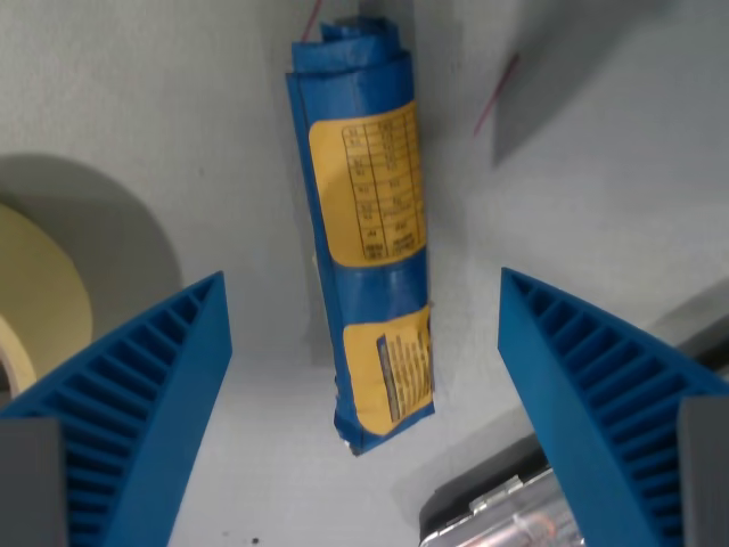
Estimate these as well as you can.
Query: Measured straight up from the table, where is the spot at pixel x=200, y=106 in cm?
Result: 0.0 centimetres.
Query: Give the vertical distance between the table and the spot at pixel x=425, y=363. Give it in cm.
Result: 2.4 centimetres.
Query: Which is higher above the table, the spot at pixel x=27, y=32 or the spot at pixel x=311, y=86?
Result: The spot at pixel x=311, y=86.
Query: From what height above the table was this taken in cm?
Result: 23.7 centimetres.
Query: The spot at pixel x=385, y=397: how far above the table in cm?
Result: 2.8 centimetres.
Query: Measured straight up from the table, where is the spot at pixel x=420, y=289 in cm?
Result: 2.4 centimetres.
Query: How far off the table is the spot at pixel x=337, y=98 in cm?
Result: 2.9 centimetres.
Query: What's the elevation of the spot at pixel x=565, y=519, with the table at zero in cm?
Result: 1.7 centimetres.
